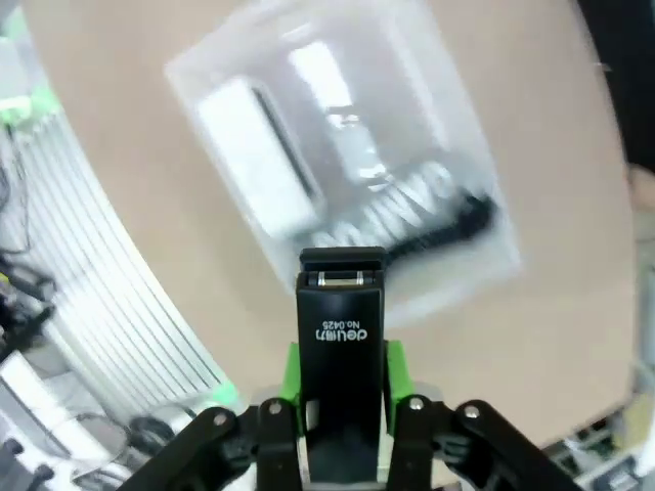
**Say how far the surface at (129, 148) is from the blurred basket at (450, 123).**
About 0.345 meters

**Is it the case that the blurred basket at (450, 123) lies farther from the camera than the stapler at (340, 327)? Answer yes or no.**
Yes

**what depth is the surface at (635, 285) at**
About 0.397 meters

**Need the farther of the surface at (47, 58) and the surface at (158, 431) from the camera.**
The surface at (158, 431)

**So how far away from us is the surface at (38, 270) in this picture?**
About 0.597 meters

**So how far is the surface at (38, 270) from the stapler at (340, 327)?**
About 0.764 meters

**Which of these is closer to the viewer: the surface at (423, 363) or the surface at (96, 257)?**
The surface at (423, 363)

